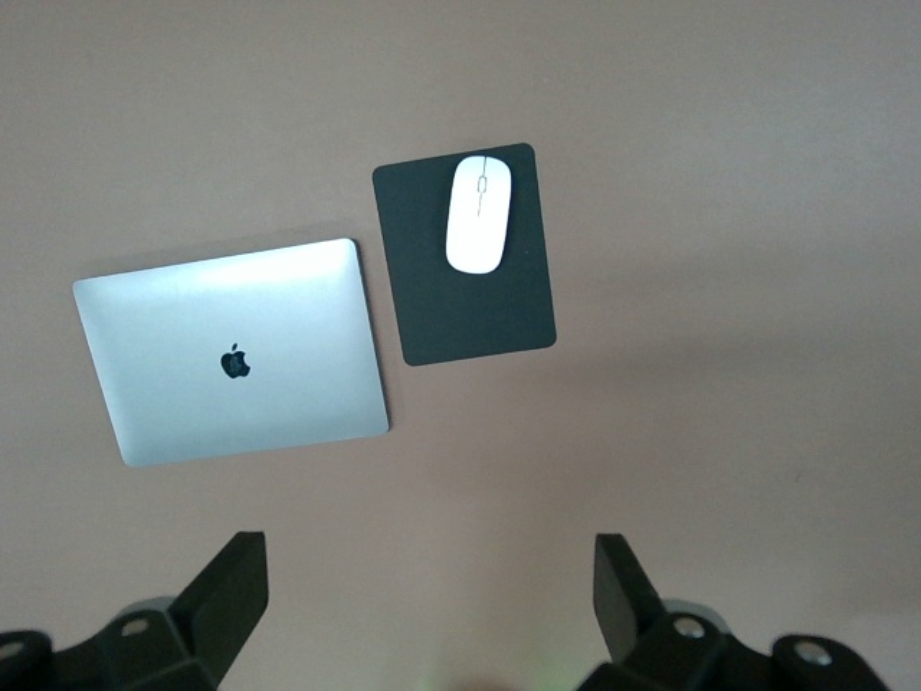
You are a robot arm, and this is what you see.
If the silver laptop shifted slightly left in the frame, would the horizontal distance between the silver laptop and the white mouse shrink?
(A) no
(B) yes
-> (A)
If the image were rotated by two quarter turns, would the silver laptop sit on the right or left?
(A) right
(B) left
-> (A)
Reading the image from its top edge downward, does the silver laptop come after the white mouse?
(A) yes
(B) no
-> (A)
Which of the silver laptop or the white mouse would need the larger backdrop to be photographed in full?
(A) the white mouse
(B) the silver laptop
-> (B)
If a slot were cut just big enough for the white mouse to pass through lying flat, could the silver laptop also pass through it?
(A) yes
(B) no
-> (B)
